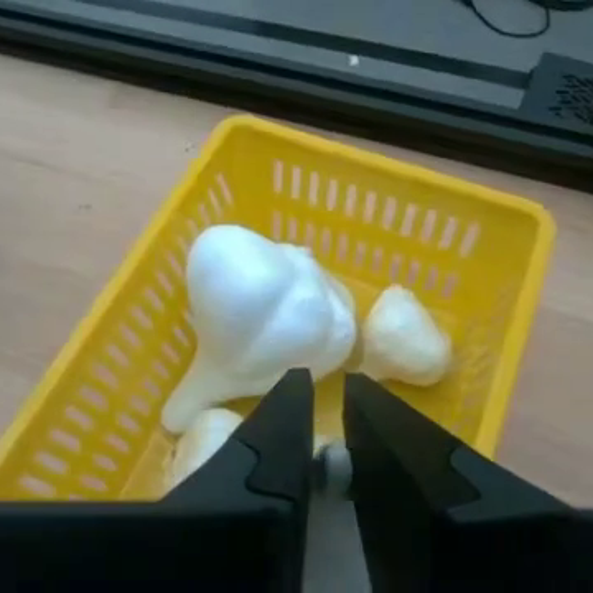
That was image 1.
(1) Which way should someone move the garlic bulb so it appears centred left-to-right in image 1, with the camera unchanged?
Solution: left
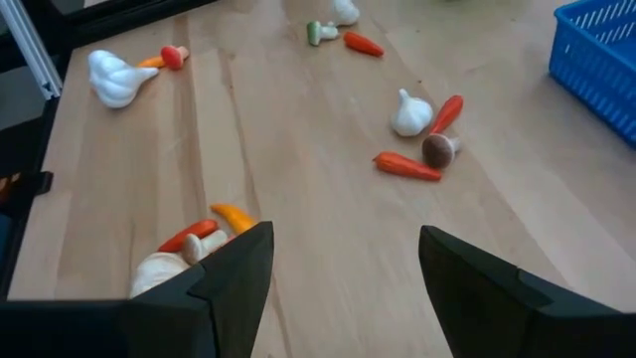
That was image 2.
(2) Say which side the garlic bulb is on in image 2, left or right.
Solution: left
